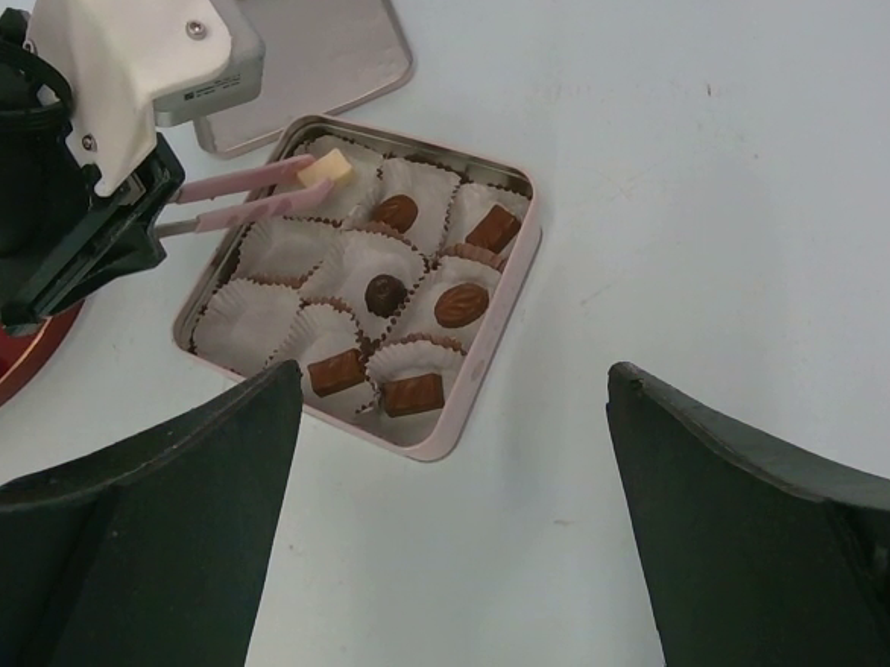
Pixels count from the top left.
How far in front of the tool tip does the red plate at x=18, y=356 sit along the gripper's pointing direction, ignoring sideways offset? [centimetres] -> 16.2
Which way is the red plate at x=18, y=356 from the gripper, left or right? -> left
